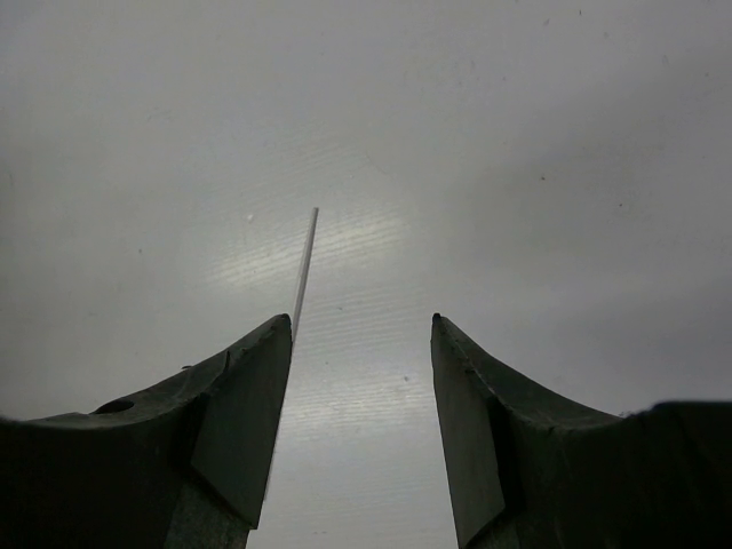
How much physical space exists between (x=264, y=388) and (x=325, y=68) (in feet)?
0.902

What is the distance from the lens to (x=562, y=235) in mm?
284

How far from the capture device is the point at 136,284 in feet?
1.234

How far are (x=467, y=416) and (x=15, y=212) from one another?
0.487m

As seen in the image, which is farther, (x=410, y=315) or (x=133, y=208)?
(x=133, y=208)

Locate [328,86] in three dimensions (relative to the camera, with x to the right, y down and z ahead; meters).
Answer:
(-0.034, -0.135, 0.325)

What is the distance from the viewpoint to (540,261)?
0.944 feet

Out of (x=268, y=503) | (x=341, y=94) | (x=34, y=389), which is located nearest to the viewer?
(x=341, y=94)

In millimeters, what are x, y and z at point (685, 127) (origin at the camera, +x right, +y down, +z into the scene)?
(184, -86, 263)

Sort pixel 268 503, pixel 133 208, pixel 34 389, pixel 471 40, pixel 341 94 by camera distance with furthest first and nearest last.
pixel 34 389 → pixel 133 208 → pixel 268 503 → pixel 341 94 → pixel 471 40

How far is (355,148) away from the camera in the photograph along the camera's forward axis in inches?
12.61

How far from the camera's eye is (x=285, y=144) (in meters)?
0.335

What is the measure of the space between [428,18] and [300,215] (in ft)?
0.533

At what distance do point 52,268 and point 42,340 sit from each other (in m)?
0.067

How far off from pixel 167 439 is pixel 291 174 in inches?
11.39

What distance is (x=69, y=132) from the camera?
0.393 metres

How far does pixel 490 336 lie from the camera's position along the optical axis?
0.977ft

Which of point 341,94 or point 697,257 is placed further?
point 341,94

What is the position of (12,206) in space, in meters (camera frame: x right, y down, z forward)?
(-0.339, -0.061, 0.413)

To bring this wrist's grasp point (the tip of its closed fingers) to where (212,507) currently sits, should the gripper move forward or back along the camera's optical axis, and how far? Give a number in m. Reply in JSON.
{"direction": "back", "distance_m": 0.068}

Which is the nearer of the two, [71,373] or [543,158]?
[543,158]

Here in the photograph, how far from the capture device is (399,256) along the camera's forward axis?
1.028 ft

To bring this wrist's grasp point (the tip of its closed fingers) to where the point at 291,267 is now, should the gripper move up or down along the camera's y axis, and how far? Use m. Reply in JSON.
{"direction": "up", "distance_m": 0.022}

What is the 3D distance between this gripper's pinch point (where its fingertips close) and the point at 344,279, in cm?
17.7

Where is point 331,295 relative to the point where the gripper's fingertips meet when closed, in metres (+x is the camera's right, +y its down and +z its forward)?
(-0.027, -0.001, 0.179)

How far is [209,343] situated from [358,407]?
0.131 meters

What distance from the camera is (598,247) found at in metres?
0.278
